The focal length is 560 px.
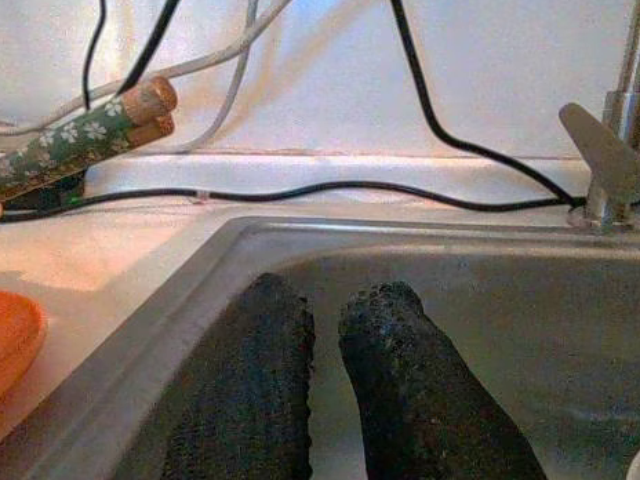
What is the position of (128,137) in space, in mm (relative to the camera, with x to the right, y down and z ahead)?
(-38, -20, 108)

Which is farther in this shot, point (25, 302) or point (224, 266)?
point (224, 266)

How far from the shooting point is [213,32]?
410 mm

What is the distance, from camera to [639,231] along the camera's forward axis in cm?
36.7

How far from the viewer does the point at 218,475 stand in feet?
0.191

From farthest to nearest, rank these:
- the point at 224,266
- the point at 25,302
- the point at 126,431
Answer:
the point at 224,266, the point at 25,302, the point at 126,431

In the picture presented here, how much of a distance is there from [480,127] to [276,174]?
0.159 m

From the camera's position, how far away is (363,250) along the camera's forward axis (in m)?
0.351

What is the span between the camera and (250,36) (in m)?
0.356

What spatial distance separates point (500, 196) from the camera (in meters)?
0.416

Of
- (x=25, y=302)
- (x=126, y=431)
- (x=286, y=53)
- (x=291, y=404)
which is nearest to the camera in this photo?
(x=291, y=404)

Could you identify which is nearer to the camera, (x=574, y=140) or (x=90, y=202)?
(x=574, y=140)

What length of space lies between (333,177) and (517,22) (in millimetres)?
169

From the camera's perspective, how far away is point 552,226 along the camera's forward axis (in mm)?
370

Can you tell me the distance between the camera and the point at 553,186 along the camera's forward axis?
1.313 ft

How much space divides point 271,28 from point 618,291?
29.8 cm

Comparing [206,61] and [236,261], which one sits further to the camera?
[206,61]

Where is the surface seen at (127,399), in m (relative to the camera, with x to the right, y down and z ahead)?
(-0.067, 0.056, 0.188)

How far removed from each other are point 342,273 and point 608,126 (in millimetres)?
195

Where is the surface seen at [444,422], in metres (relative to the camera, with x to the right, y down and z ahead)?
(0.015, 0.022, 0.065)

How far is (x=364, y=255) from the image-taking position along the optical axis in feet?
1.148

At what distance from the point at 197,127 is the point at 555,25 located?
271 millimetres

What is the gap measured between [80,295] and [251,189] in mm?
194
